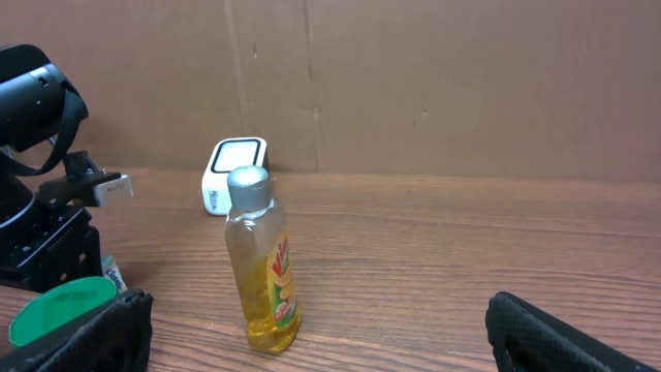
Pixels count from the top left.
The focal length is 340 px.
After going 28 cm forward, am I still short of the bottle at (255, 228)?
=> No.
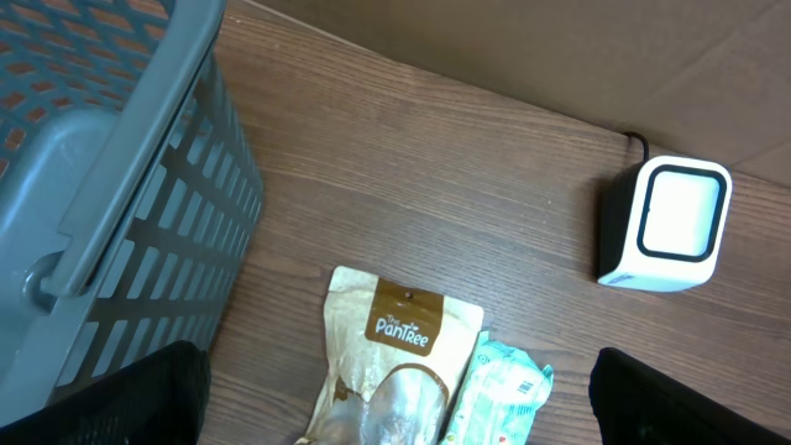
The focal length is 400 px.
After going 4 cm forward, am I still short of the grey basket at (132, 189)?
=> Yes.
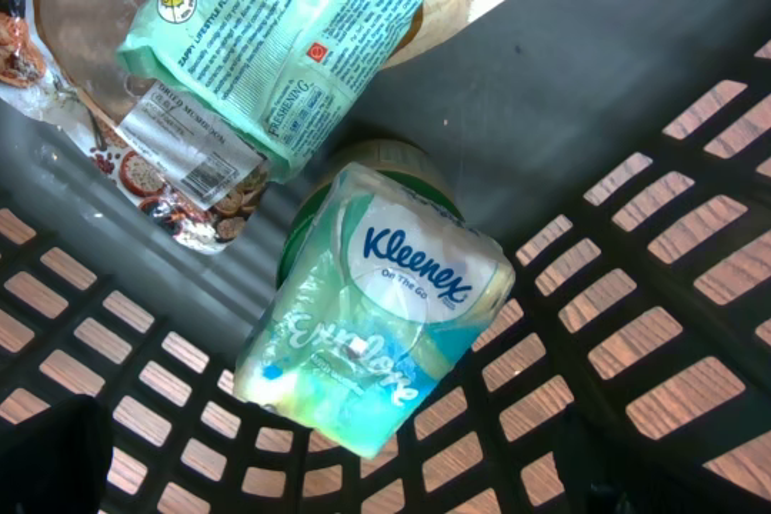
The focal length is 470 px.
After going 6 cm forward, am I still short of the basket at (22, 321)?
=> Yes.
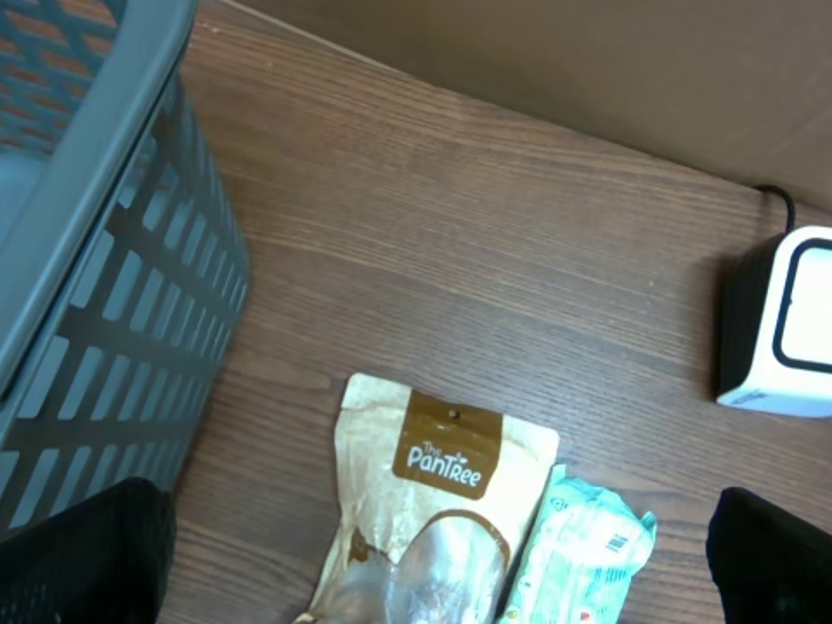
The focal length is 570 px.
After going 3 cm forward, am I still short of the grey basket at (66, 266)?
=> Yes.
